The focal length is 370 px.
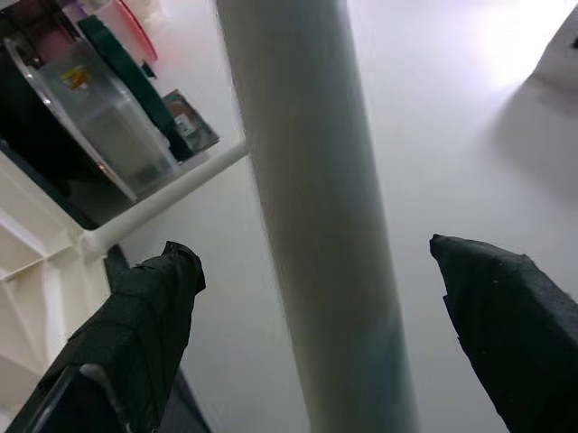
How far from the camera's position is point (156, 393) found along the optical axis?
0.074m

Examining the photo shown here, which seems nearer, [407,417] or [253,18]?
[253,18]

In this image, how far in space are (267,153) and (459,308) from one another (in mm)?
59

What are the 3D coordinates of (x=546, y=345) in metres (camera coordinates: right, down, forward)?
(0.043, 0.022, 0.064)

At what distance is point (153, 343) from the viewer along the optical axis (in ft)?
0.237

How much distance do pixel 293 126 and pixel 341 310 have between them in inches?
1.81

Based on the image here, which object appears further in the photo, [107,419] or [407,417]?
[407,417]

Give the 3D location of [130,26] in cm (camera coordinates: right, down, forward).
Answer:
(-36.7, -42.1, 81.2)

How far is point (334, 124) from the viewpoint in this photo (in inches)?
3.28

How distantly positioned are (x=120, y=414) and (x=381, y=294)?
0.062 m

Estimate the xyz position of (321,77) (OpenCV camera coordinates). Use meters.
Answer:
(0.005, -0.031, 0.081)

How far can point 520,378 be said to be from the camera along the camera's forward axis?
0.070 meters

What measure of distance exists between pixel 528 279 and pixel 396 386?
1.80 inches

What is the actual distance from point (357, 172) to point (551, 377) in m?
0.053

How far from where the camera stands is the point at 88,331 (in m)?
0.063

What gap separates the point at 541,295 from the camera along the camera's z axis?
6.7cm

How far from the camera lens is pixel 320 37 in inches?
3.14

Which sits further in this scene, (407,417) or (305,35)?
(407,417)

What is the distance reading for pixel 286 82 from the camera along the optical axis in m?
0.081

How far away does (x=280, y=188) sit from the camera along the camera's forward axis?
3.48 inches
